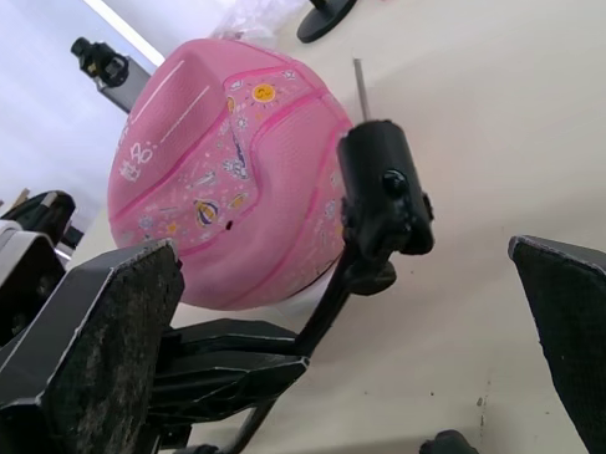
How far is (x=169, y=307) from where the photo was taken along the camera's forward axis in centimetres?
9.7

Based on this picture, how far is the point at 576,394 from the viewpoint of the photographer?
0.081 meters

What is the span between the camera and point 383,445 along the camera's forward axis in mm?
226

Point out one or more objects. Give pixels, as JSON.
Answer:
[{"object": "thin metal needle", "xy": [360, 87]}]

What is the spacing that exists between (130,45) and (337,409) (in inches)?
37.75

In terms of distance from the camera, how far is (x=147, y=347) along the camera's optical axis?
0.271 ft

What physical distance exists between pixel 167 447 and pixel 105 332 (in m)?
0.156

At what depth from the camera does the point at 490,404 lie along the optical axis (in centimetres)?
20.4

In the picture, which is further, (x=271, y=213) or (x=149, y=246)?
(x=271, y=213)

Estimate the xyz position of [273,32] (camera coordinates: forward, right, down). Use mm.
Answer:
(675, -41, -269)

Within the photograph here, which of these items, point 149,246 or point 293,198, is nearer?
point 149,246

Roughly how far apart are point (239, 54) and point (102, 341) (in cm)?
23.5

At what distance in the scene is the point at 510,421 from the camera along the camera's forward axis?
0.196 metres

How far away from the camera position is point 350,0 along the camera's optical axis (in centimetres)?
58.7

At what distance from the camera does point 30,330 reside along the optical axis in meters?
0.062

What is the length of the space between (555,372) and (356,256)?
0.188 ft

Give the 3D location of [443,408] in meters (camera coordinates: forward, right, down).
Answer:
(0.217, 0.062, 0.080)
